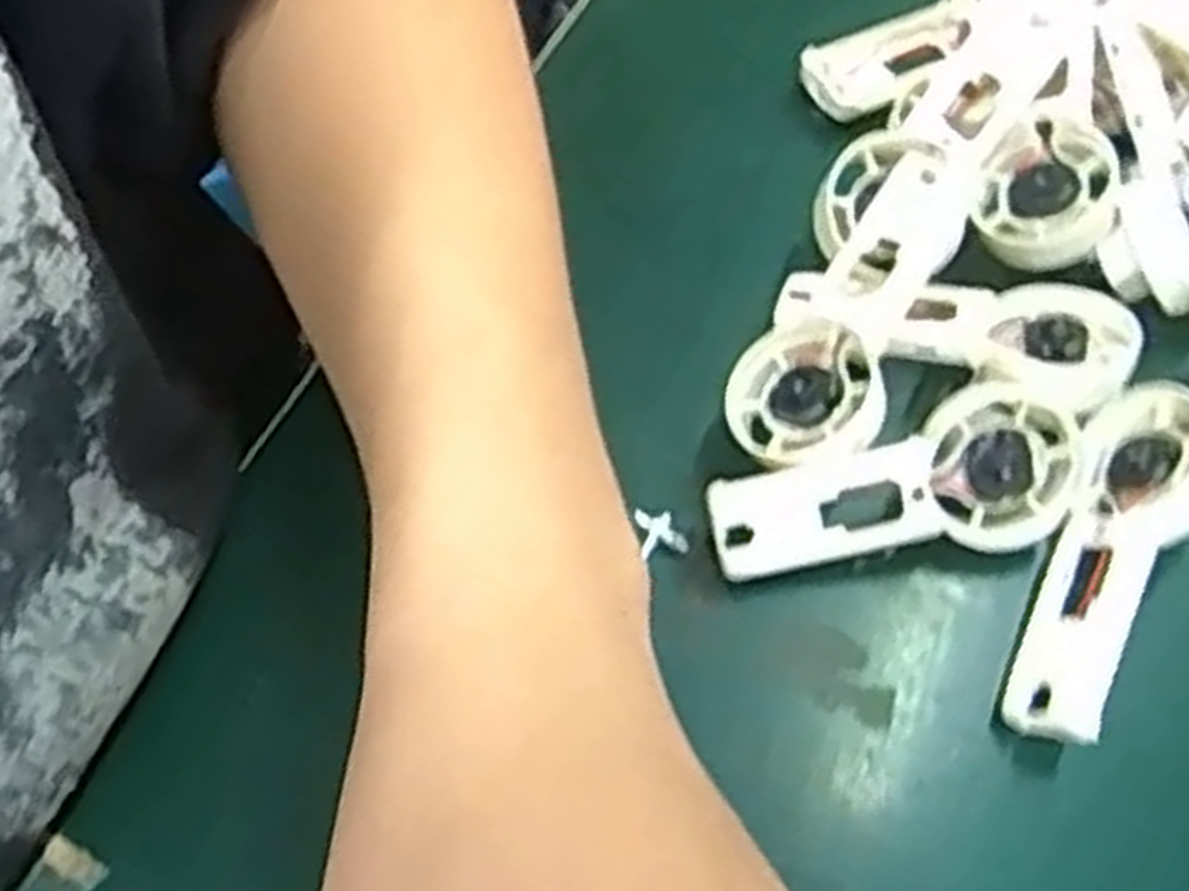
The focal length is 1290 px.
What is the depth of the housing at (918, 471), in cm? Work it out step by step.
Edge pixels: (705, 502), (1084, 459)
Physical size: about 9.6 cm
Apparent size = sqrt((1084 - 705)^2 + (502 - 459)^2) = 381 px
Depth = focal length * physical size / apparent size = 1290 * 9.6 / 381 = 32.5 cm
